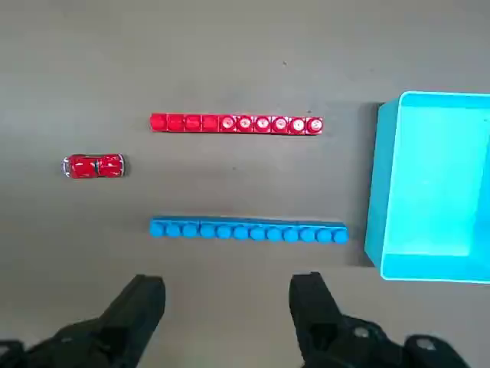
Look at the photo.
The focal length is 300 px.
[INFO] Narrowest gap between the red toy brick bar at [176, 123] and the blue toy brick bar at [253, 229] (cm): 15.9
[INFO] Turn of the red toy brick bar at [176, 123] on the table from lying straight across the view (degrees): 1
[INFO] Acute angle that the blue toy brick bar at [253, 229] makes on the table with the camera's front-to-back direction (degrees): 88
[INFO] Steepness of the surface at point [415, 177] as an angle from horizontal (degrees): 0
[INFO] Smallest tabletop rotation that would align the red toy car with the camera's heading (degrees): 85
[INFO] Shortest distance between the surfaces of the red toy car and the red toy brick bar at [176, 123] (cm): 8.3
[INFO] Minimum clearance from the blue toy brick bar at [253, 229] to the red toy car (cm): 9.9
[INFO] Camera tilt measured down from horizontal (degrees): 82
